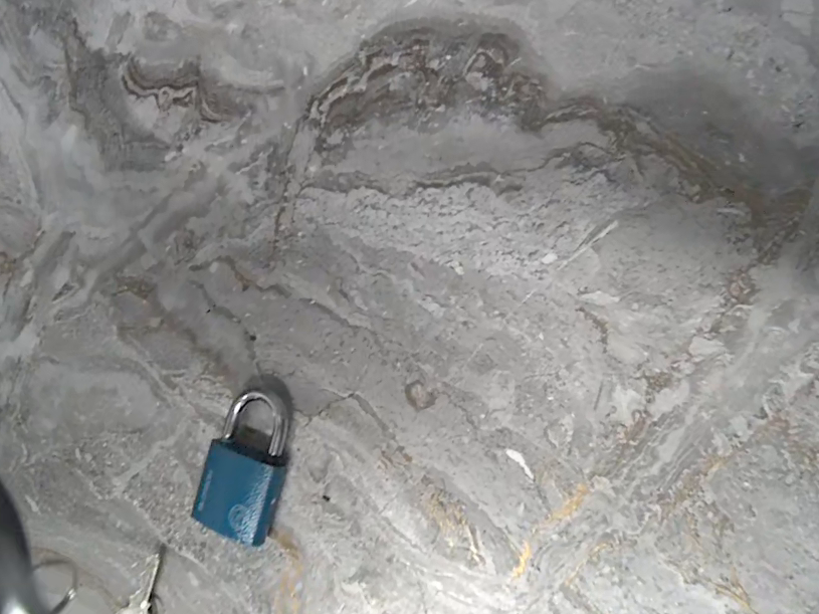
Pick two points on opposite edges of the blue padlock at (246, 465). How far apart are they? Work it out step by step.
Physical size ≈ 3.7 cm
Endpoints: (208, 454), (284, 477)
Size in the image = √((284 − 208)² + (477 − 454)²) = 79 px
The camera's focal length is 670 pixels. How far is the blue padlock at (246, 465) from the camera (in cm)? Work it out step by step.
Depth = focal length × physical size ÷ size in the image = 670 × 3.7 ÷ 79 = 31.4 cm
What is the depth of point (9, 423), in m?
0.363
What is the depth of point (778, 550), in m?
0.241
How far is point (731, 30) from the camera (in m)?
0.265
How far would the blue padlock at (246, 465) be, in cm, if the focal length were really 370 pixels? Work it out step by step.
Depth = focal length × physical size ÷ size in the image = 370 × 3.7 ÷ 79 = 17.3 cm
